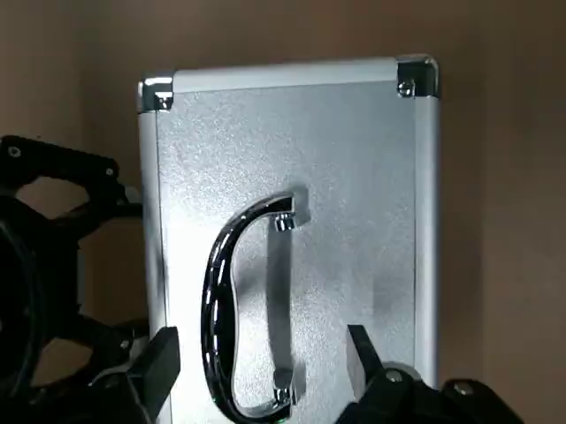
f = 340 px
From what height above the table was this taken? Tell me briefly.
The lens's height over the table is 32.9 centimetres.
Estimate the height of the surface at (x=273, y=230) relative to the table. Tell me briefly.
Relative to the table, the height of the surface at (x=273, y=230) is 15.2 centimetres.
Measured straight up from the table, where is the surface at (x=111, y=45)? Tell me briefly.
Relative to the table, the height of the surface at (x=111, y=45) is 0.0 centimetres.
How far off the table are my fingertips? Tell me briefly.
To bring its tips level with the table, the hand must descend 17.9 centimetres.
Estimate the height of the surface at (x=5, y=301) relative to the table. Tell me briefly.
Relative to the table, the height of the surface at (x=5, y=301) is 19.4 centimetres.
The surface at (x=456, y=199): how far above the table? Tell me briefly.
Relative to the table, the height of the surface at (x=456, y=199) is 0.0 centimetres.
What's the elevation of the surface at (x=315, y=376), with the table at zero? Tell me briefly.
The surface at (x=315, y=376) is 15.2 centimetres above the table.
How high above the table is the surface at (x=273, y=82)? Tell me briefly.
Relative to the table, the height of the surface at (x=273, y=82) is 15.3 centimetres.
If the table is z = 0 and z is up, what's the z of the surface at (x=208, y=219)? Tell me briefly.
Measured up from the table, the surface at (x=208, y=219) is at 15.3 centimetres.
